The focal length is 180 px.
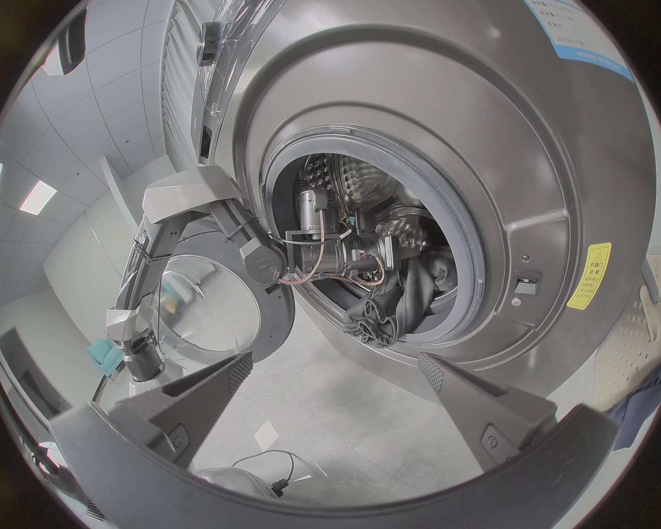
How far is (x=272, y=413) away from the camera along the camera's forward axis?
0.525 m

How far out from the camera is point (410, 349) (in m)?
0.257

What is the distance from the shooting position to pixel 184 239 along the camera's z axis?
297mm

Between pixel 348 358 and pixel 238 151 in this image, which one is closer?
pixel 238 151

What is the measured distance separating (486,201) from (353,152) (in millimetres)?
96

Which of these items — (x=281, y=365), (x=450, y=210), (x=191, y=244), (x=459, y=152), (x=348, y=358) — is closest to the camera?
(x=459, y=152)

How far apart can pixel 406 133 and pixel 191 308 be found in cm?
51.0

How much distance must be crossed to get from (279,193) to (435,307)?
284 mm

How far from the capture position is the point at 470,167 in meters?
0.080

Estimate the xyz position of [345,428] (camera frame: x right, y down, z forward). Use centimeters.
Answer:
(4.1, 48.0, 40.5)

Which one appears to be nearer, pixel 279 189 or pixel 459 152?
pixel 459 152

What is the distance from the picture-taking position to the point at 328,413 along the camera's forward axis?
46.4 cm

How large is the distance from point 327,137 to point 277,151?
7.5 centimetres

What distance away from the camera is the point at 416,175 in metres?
0.101

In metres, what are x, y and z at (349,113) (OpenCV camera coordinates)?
(0.013, -0.108, 0.104)

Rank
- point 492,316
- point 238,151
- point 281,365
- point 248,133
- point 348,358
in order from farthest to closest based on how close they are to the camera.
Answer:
point 281,365 > point 348,358 > point 238,151 > point 248,133 > point 492,316

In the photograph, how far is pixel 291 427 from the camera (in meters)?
0.460

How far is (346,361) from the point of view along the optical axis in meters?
0.605

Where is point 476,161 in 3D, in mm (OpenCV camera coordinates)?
(82, -58, 74)

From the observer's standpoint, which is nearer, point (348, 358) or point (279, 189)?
point (279, 189)

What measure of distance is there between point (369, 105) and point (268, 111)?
11.3 cm

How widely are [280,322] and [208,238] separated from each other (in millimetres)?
249

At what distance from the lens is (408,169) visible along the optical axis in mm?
102
